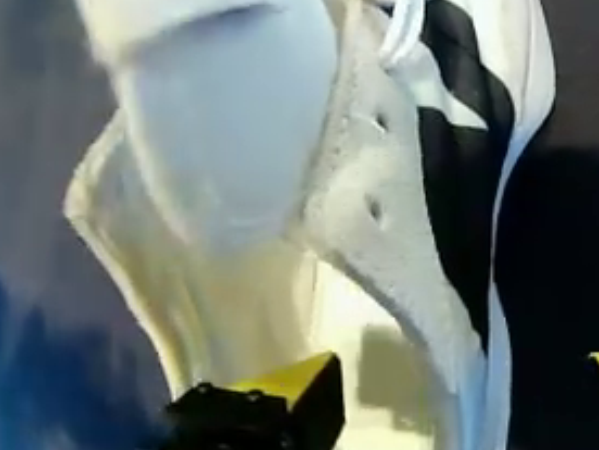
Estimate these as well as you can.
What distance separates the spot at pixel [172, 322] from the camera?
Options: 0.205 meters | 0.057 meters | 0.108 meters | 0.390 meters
0.108 meters
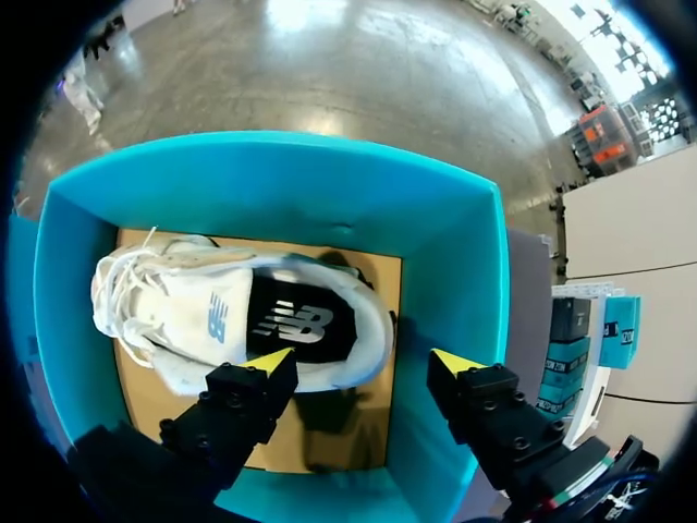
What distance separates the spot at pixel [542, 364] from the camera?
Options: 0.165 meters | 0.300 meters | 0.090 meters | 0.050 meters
0.300 meters
